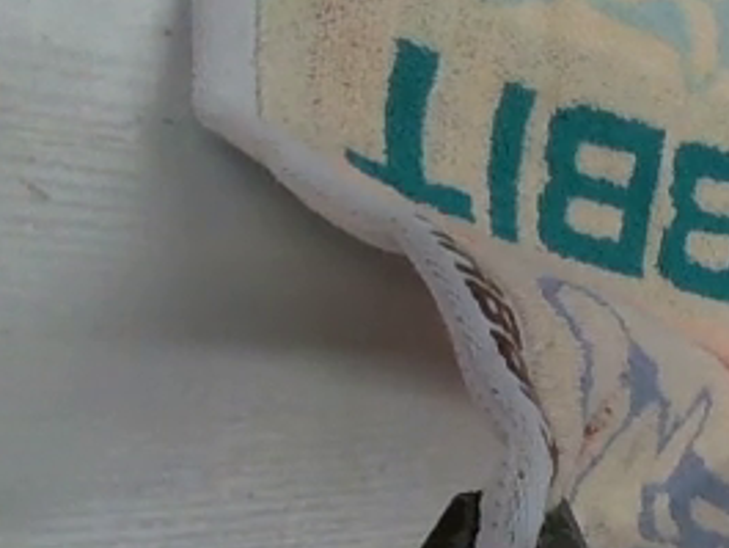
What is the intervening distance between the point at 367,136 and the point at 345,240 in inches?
0.95

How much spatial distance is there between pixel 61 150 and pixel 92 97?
0.039ft

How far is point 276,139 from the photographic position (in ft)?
0.783

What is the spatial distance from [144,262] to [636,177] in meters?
0.126

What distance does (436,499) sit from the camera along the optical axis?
25.9 centimetres

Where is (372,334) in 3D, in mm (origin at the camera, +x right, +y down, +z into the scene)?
(3, 14, 252)

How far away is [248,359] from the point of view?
9.48 inches

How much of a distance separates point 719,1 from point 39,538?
21.4 cm

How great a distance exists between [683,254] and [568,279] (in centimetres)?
3.9

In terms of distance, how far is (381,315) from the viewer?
252mm

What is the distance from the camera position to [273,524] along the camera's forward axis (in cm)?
24.4

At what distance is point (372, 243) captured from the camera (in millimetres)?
244

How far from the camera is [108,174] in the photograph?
229mm

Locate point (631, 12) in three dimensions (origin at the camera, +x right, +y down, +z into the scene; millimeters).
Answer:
(69, -68, 274)

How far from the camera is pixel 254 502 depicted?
9.54 inches

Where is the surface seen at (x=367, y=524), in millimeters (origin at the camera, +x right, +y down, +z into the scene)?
(1, 59, 253)

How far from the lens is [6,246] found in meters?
0.223

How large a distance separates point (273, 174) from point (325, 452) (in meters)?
0.063
